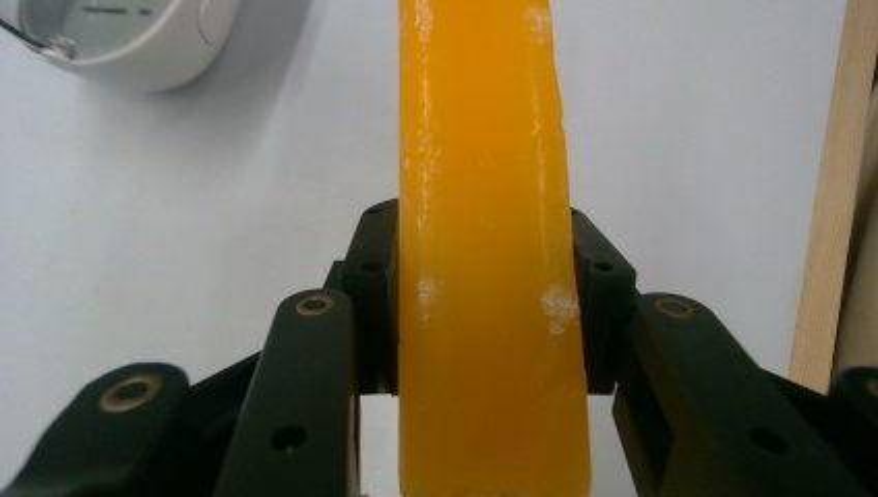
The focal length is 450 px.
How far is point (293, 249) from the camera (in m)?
0.189
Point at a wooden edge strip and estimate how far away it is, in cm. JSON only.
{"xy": [839, 187], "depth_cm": 19.4}
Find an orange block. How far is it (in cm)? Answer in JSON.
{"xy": [483, 239], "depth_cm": 8.6}
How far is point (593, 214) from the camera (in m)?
0.191
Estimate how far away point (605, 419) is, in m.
0.175
